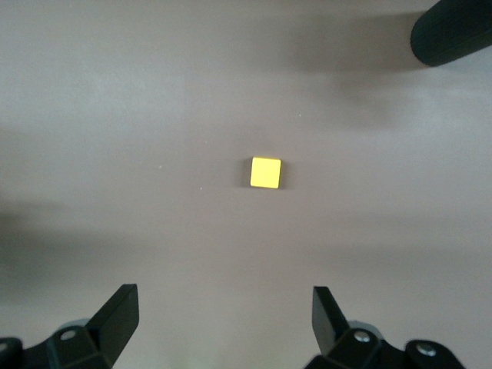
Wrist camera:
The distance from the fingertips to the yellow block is 0.370 meters.
